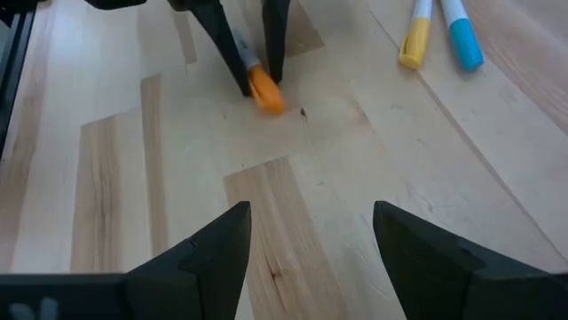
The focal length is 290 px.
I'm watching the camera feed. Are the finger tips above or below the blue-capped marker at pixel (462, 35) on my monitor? below
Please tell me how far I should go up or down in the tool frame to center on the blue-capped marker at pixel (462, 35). up: 67 mm
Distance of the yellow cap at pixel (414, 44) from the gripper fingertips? 135 mm
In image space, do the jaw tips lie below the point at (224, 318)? no
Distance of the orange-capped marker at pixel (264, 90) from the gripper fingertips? 95 mm
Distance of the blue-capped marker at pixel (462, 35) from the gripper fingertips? 154 mm
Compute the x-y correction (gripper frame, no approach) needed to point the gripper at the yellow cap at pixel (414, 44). right: 70 mm, up: 61 mm
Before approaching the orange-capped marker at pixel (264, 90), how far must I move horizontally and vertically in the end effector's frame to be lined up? left: 23 mm, up: 34 mm
